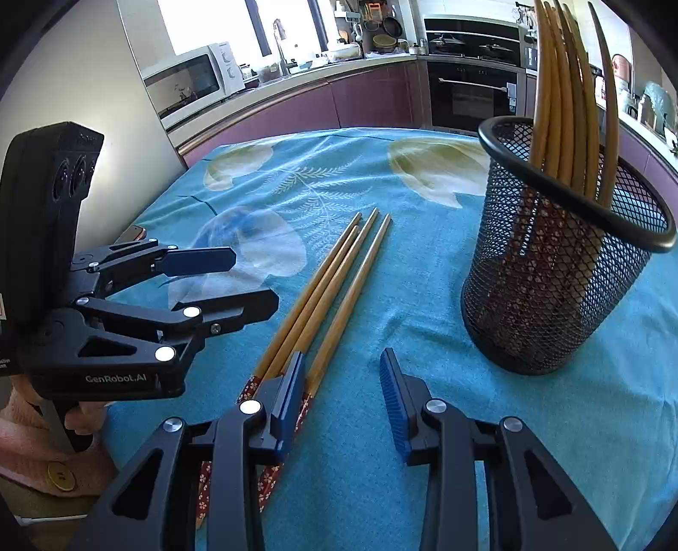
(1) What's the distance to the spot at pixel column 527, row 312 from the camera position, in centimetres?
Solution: 8.9 cm
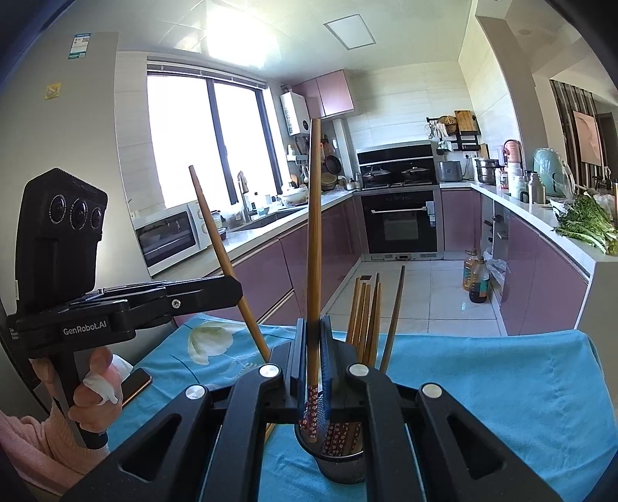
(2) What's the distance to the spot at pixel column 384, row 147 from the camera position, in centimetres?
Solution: 235.4 cm
